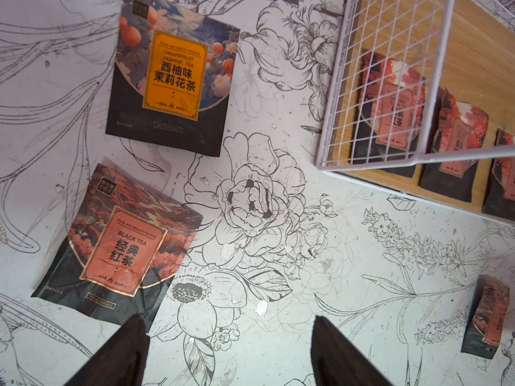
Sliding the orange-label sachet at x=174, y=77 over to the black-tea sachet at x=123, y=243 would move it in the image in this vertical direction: down.
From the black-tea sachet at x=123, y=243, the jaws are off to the right as seen in the photo.
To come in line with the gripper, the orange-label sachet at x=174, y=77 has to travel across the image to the right.
